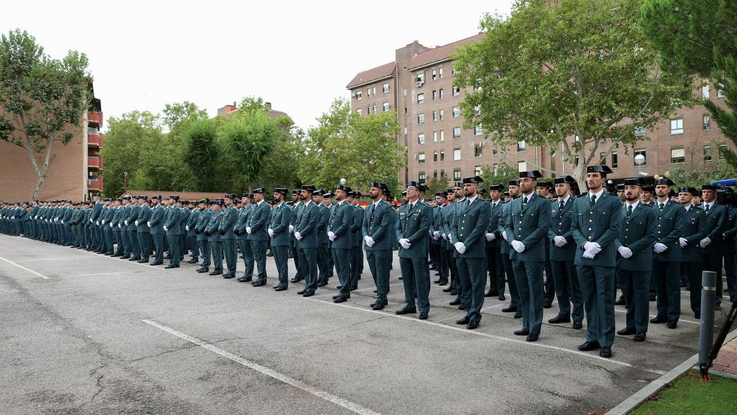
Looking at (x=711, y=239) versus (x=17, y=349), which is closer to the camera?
(x=17, y=349)

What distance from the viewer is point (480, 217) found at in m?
7.38

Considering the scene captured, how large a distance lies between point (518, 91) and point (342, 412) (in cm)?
2322

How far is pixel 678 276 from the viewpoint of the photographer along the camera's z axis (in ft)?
24.8

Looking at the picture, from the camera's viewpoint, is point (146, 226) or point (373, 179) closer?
point (146, 226)

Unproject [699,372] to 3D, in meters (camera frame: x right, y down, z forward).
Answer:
(3.34, 1.67, 4.99)

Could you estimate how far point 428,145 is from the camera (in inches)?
2480

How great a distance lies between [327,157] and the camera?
50.7 meters

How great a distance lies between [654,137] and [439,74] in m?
26.3

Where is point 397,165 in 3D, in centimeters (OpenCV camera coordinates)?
(293, -429, 5078)

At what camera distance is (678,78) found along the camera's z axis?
9.48 metres

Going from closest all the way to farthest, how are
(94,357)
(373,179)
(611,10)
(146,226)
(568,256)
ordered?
(94,357) < (568,256) < (146,226) < (611,10) < (373,179)

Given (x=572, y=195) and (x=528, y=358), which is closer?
(x=528, y=358)

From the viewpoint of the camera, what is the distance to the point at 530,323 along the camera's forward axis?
21.5 feet

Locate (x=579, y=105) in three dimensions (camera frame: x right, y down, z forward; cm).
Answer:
(1041, -504, 2436)

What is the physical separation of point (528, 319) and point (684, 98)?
72.8 feet

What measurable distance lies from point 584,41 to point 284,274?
64.7 ft

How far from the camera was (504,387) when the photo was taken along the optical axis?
15.4 ft

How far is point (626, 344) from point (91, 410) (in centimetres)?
602

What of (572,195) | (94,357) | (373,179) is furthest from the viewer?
(373,179)

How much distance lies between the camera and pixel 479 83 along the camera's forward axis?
26828 millimetres

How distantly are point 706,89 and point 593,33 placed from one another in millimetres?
22082

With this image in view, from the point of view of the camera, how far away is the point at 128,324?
726 cm
